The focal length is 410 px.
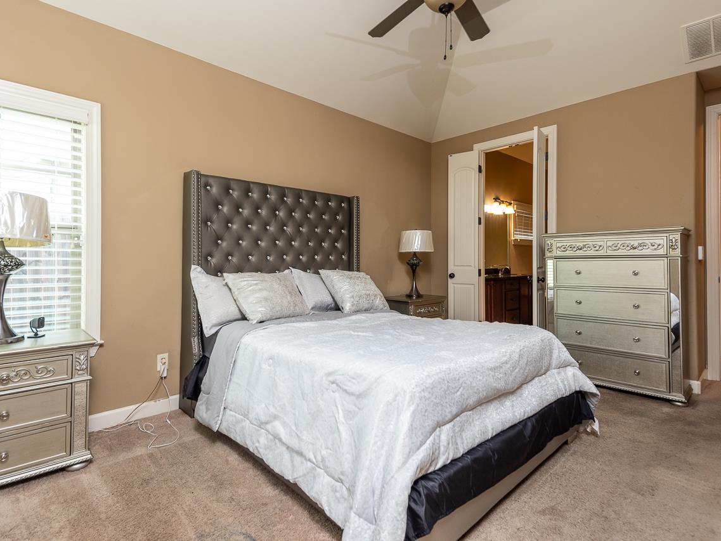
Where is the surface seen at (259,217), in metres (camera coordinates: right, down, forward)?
(-0.80, -0.42, 3.22)

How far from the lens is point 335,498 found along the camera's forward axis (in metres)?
1.51

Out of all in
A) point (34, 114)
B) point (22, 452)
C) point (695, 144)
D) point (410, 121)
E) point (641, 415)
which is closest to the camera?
point (22, 452)

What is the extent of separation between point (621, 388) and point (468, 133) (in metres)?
3.03

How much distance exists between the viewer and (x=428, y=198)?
200 inches

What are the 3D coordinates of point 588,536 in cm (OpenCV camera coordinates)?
(88, 102, 159)

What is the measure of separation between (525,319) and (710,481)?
423 cm

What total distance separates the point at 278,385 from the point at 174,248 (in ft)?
5.19

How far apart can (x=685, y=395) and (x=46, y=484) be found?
4.09 m

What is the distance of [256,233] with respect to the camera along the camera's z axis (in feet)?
10.5

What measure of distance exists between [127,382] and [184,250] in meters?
0.96

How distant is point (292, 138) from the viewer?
364 cm

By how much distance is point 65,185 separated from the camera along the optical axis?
252cm

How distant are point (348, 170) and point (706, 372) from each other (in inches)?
152

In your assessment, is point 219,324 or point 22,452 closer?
point 22,452

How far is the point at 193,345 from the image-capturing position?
2.78 meters

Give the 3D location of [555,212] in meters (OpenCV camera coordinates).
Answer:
(1.93, -0.57, 4.10)

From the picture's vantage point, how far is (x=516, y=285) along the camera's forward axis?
585 cm

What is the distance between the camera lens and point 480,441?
1626 mm

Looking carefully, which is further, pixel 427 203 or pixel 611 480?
pixel 427 203

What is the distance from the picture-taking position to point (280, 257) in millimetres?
3356

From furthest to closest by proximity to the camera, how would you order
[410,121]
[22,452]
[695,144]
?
[410,121], [695,144], [22,452]
